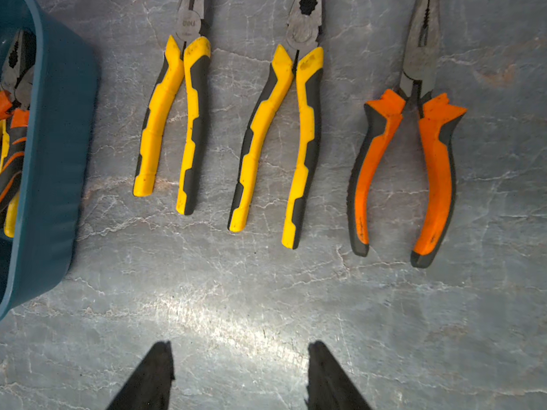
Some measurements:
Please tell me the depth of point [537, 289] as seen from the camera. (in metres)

It's 0.197 metres away.

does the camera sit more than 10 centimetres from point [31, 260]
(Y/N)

Y

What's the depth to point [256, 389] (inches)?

It's about 9.1 inches away.

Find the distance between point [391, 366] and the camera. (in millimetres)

It's about 213 millimetres away.

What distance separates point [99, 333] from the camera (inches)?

Maybe 10.1 inches.

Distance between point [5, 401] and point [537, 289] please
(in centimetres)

Around 46.5 centimetres, point to point.

